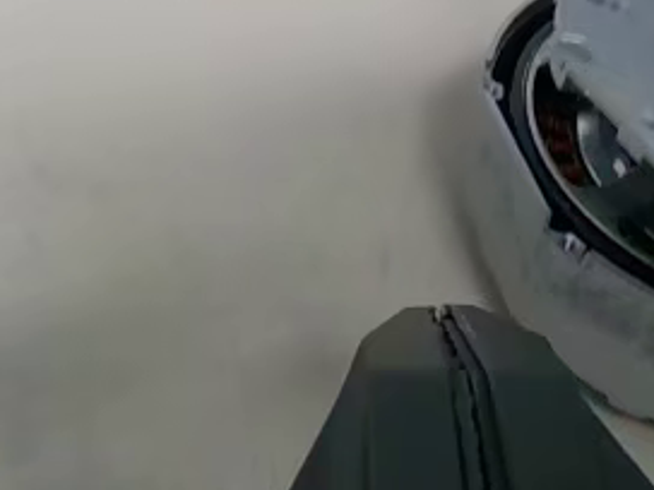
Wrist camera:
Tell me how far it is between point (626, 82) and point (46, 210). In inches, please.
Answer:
3.8
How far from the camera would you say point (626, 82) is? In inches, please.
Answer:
5.1
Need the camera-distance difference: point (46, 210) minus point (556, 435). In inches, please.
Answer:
3.7
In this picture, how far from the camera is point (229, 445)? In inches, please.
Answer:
5.3
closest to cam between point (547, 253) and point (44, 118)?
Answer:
point (547, 253)
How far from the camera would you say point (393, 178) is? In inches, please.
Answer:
6.7
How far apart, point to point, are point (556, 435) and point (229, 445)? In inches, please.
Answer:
2.9
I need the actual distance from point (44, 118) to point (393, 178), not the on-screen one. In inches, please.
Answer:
2.6
